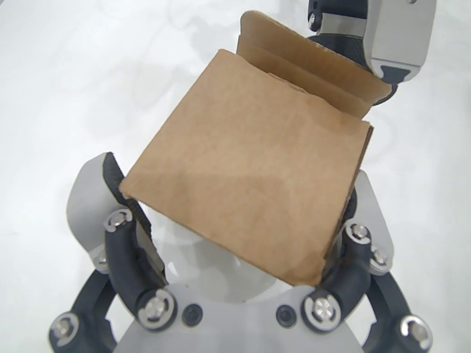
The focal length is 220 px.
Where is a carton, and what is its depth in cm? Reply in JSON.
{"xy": [256, 178], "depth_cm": 8.6}
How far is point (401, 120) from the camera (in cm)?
20.5
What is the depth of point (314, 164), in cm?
9.3
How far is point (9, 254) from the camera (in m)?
0.133
